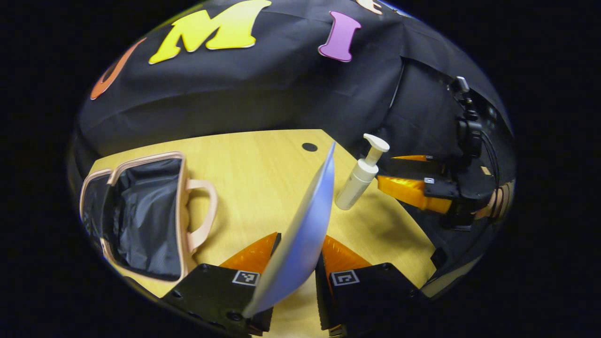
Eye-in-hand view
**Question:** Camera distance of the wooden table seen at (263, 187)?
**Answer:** 33.1 cm.

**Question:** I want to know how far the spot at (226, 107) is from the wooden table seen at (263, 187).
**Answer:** 29.9 cm.

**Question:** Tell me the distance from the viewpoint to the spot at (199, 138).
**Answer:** 40.6 cm.

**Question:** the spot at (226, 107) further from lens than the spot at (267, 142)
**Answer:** No.

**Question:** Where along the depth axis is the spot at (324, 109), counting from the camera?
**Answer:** 52.7 cm.

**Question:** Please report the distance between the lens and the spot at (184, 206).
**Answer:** 19.6 cm.

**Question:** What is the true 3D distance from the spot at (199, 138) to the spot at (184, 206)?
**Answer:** 31.6 cm.

